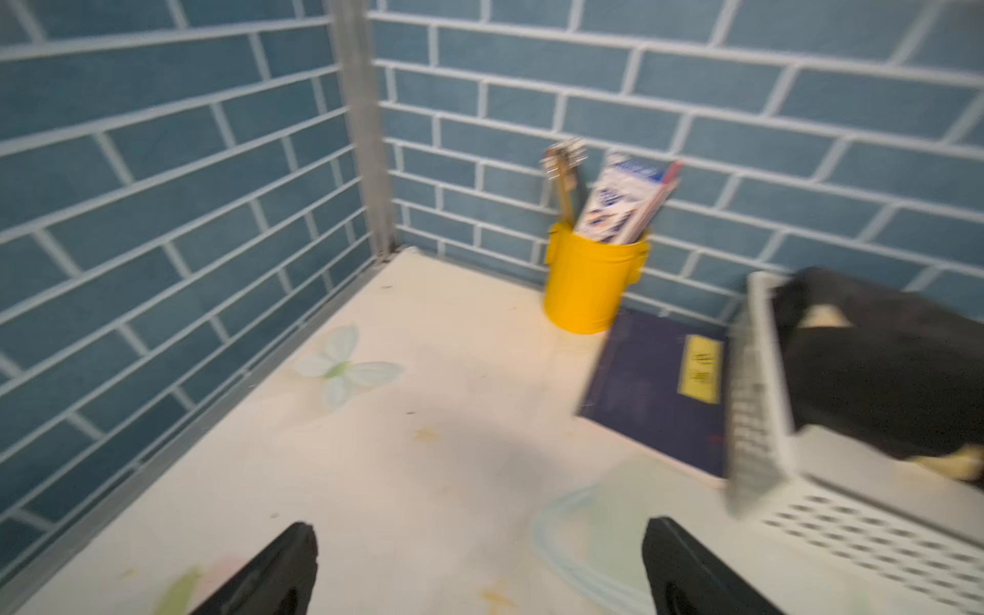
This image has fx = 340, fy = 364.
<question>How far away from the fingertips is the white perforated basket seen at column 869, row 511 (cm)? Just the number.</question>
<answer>27</answer>
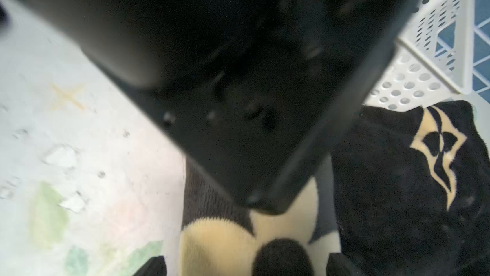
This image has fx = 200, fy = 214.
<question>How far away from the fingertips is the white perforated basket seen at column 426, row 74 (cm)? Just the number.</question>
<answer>25</answer>
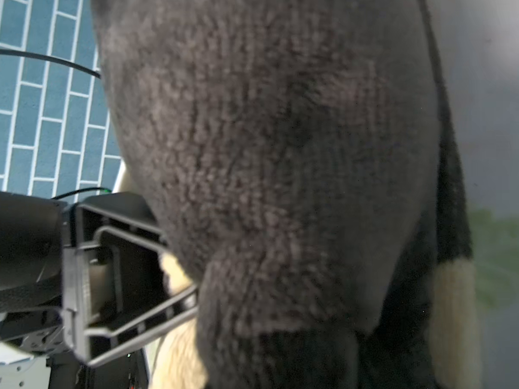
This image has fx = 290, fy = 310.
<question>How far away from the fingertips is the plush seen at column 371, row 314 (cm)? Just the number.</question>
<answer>4</answer>
